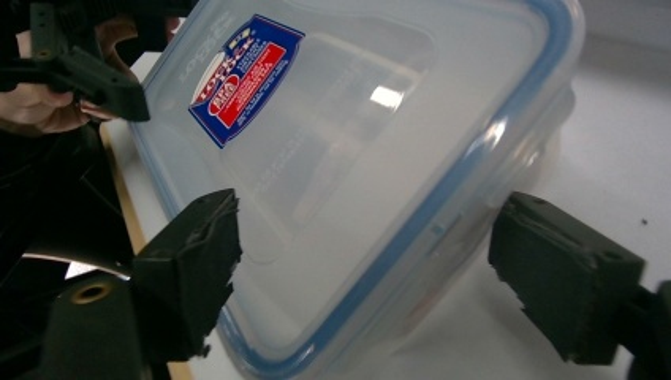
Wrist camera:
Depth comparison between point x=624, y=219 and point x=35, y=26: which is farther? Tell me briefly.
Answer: My answer is point x=35, y=26.
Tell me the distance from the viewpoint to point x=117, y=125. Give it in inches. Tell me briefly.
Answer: Roughly 14.2 inches from the viewpoint.
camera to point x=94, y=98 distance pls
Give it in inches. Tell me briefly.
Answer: About 6.3 inches from the camera.
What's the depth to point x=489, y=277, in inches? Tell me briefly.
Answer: 5.1 inches.
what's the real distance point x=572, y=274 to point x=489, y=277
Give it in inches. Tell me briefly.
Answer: 2.6 inches or so.
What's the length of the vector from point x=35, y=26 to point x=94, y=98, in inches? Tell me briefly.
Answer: About 2.4 inches, straight-line.
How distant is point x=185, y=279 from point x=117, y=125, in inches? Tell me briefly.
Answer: That's roughly 14.5 inches.
